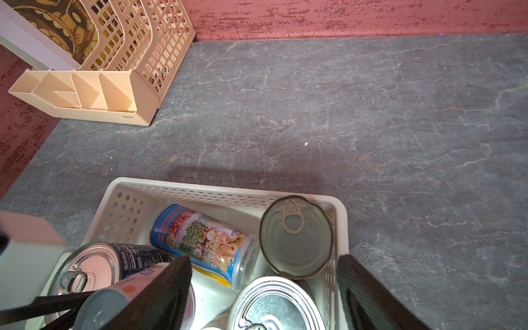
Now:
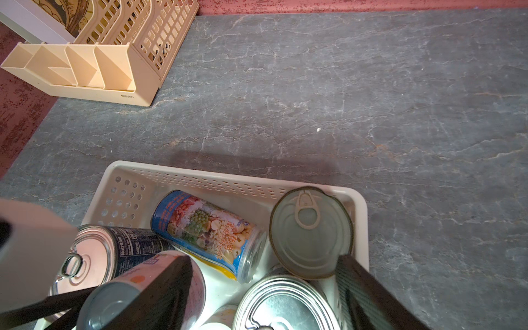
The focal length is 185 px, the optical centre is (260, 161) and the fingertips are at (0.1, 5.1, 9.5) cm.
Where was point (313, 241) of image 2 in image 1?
[298, 244]
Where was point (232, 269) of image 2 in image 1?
[227, 276]
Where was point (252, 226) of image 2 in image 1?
[245, 235]
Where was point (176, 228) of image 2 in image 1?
[174, 239]
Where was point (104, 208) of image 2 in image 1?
[105, 223]
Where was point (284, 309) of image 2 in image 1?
[274, 307]
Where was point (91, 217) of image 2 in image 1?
[93, 233]
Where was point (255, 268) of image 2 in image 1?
[249, 276]
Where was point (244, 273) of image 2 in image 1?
[238, 280]
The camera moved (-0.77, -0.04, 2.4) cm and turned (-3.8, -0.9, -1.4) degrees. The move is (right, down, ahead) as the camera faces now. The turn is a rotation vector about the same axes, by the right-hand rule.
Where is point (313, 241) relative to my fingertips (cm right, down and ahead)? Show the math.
Same point in image 1: (298, 244)
Lens distortion: small
Without the rotation = (298, 244) rotated by (3.8, 0.9, 1.4) degrees = (298, 231)
Disparity in x = 298 - 313 = -15 px
Pixels from centre = 298 - 260 = 38 px
Depth = (focal length · move right - pixels from centre · move ahead) / disparity = (185 · (-0.77) - 38 · 2.4) / (-15) = (-142.45 - 91.2) / (-15) = -233.65 / (-15) = 15.6 cm
Right of the camera ≈ 4.4 cm
Down from the camera ≈ 6.2 cm
Offset = (right, down, depth) - fingertips = (4.4, 6.2, 15.6) - (0.1, 5.1, 9.5) = (4.3, 1.1, 6.1) cm
Would the fingertips close on that exact spot? no
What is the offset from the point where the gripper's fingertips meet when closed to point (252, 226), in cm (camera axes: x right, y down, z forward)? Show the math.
Same point in image 1: (245, 235)
Lens distortion: small
Without the rotation = (245, 235) rotated by (3.8, 0.9, 1.4) degrees = (247, 221)
Disparity in x = 247 - 252 = -5 px, too small to triangulate
Depth by eye ≈ 23.1 cm
Right of the camera ≈ -1.0 cm
Down from the camera ≈ 7.5 cm
Offset = (right, down, depth) - fingertips = (-1.0, 7.5, 23.1) - (0.1, 5.1, 9.5) = (-1.1, 2.4, 13.6) cm
Would the fingertips close on that exact spot? no
